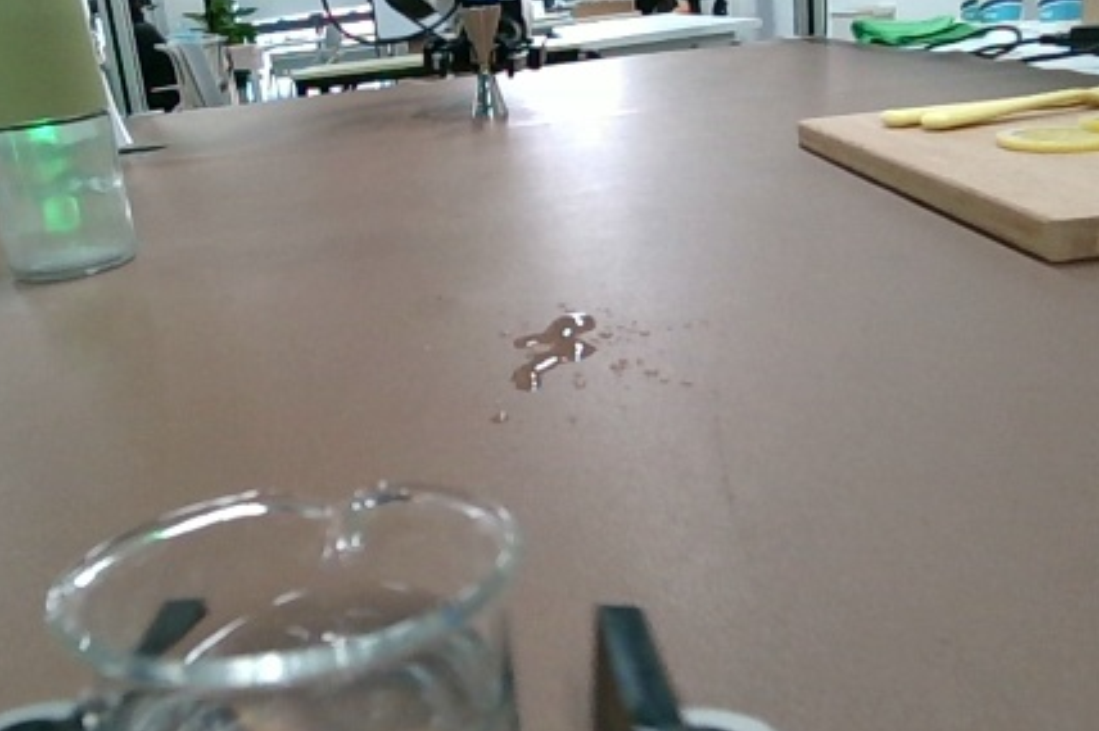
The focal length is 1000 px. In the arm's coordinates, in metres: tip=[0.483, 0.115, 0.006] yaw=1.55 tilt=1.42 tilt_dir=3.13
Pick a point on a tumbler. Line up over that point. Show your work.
Tumbler: pixel (294, 678)
Spot straight below the gripper: (403, 644)
Error right in the picture ≈ -0.015 m
Error up in the picture ≈ -0.015 m
Picture right, in the arm's axes = (cos(yaw), sin(yaw)) = (cos(1.55), sin(1.55)) = (0.021, 1.000)
Picture up, in the arm's axes = (-sin(yaw), cos(yaw)) = (-1.000, 0.021)
Move = error right * picture right + error up * picture up = -0.015 * (0.021, 1.000) + (-0.015) * (-1.000, 0.021) = (0.015, -0.015) m
Goal = tip + move = (0.483, 0.115) + (0.015, -0.015) = (0.498, 0.100) m
Length of the move = sqrt(0.015^2 + (-0.015)^2) = 0.021 m
Already lined up (within 0.02 m)? 0.021 >= 0.02, so no
